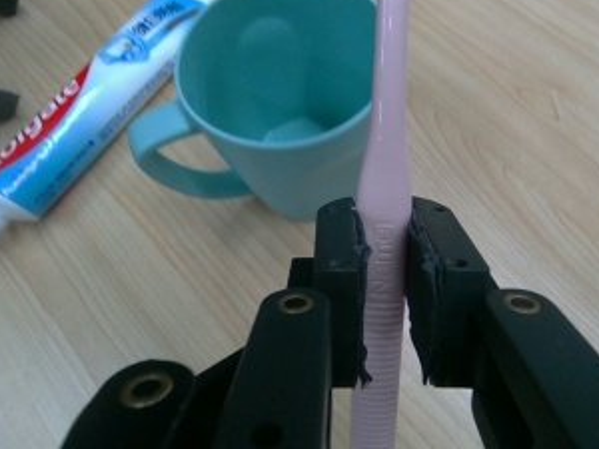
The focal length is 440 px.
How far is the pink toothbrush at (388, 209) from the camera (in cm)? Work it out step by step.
True size ≈ 1.1 cm
Edge pixels: (358, 209), (410, 210)
Size in the image = √((410 − 358)² + (210 − 209)²) = 52 px
Distance from the camera = focal length × true size / size in the image = 440 × 1.1 / 52 = 9.3 cm
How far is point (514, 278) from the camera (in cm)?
23.2
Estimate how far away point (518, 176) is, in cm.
25.3
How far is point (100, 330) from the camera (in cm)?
23.4
